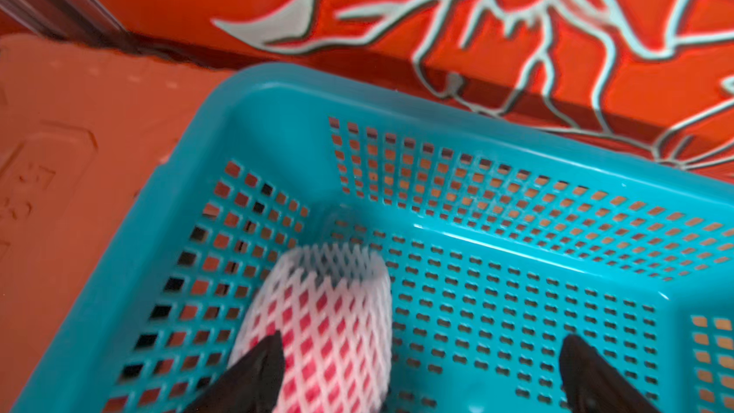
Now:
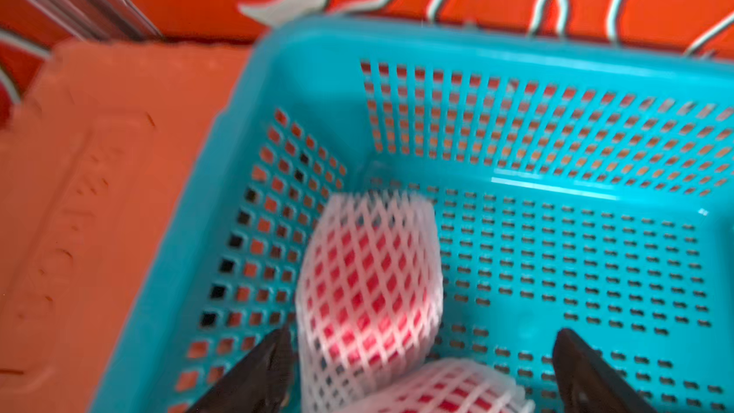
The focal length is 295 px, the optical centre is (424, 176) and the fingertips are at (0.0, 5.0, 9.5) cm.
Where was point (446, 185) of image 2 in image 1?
[413, 237]
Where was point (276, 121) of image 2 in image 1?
[226, 174]
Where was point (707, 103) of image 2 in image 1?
[677, 210]
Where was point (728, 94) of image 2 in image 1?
[698, 207]
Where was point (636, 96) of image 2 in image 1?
[608, 193]
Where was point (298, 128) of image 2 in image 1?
[254, 176]
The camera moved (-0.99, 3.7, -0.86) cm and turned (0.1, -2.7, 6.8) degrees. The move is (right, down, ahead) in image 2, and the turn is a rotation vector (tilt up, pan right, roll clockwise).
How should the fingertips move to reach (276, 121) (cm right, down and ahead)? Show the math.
In image 1: (226, 174)
Lens distortion: small
Corrected for the turn = (226, 174) rotated by (-0.1, 2.7, -6.8) degrees = (247, 197)
Parallax in y = 197 - 121 = 76 px
Pixels from centre = 197 - 176 = 21 px
Depth = (focal length · move down - pixels from centre · move ahead) / parallax = (295 · 3.7 - 21 · (-0.86)) / 76 = (1091.5 - (-18.06)) / 76 = 1109.56 / 76 = 14.6 cm
Right of the camera = (x - centre x) · depth / focal length = (276 - 424) · 14.6 / 295 = -7.3 cm
Down from the camera = (y - centre y) · depth / focal length = (121 - 176) · 14.6 / 295 = -2.7 cm
Offset = (right, down, depth) - fingertips = (-7.3, -2.7, 14.6) - (0.0, 5.0, 9.5) = (-7.3, -7.7, 5.1) cm
Between the fingers? no
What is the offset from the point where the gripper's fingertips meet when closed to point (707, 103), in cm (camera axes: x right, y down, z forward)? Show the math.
In image 1: (677, 210)
Lens distortion: small, but non-square pixels can throw off triangulation
Depth ≈ 15.5 cm
Right of the camera ≈ 14.9 cm
Down from the camera ≈ -3.6 cm
Offset = (right, down, depth) - fingertips = (14.9, -3.6, 15.5) - (0.0, 5.0, 9.5) = (14.9, -8.6, 6.0) cm
Between the fingers? no
